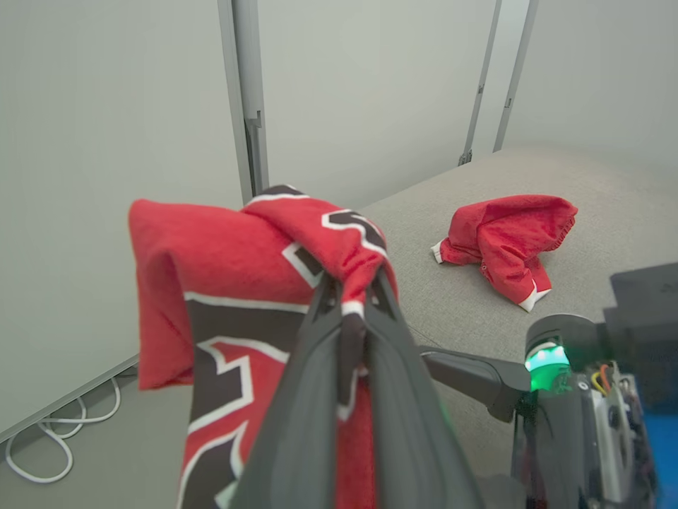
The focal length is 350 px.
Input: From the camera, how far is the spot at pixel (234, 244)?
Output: 10.0 centimeters
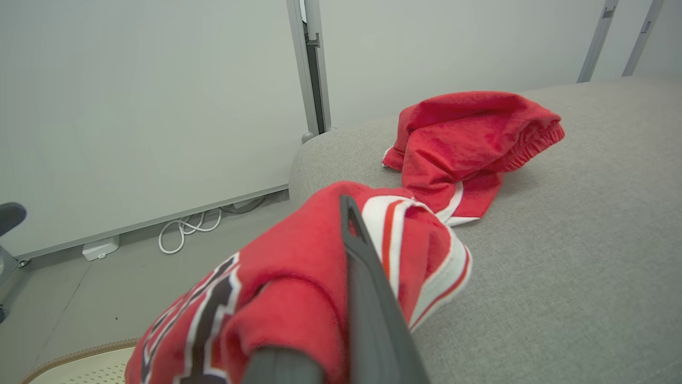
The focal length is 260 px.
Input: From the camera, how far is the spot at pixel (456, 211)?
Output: 25.4 centimeters
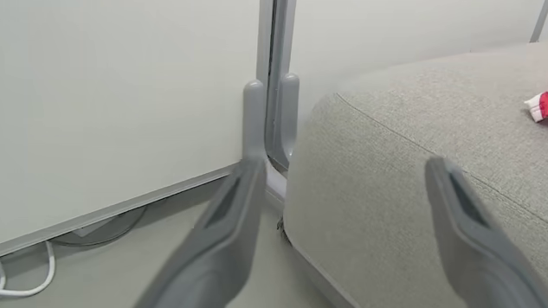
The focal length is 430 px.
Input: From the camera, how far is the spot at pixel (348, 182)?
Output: 45.6 centimeters
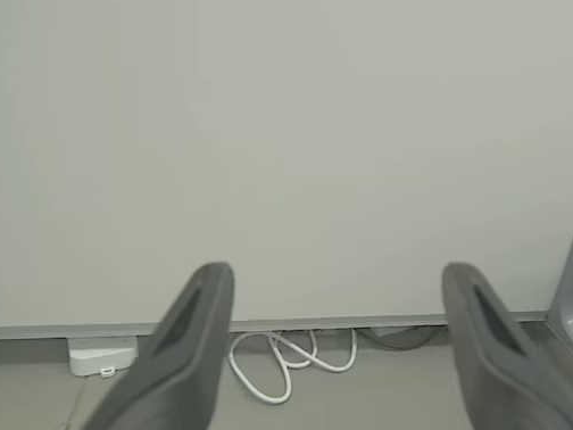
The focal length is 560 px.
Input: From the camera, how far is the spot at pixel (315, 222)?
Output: 75.4 centimeters
